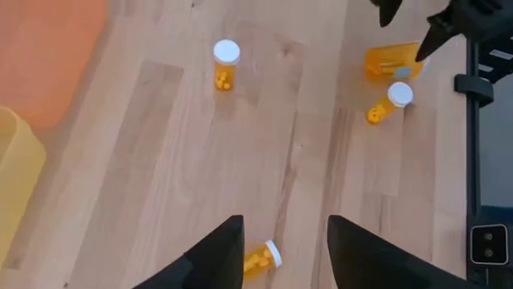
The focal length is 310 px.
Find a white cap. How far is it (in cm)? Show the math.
Position in the image: (225, 47)
Endpoints: (214, 52), (240, 52)
Size in pixels = 240 - 214 = 26 px
Real size ≈ 2.6 cm
Depth = focal length × real size / size in pixels = 310 × 2.6 / 26 = 31.0 cm
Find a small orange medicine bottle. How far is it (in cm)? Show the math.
Position in the image: (264, 259)
Endpoints: (254, 249), (265, 271)
Size in pixels = √((265 - 254)² + (271 - 249)²) = 25 px
Real size ≈ 2.4 cm
Depth = focal length × real size / size in pixels = 310 × 2.4 / 25 = 29.8 cm
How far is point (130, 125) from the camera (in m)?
0.34
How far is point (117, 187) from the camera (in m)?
0.32
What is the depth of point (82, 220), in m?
0.31
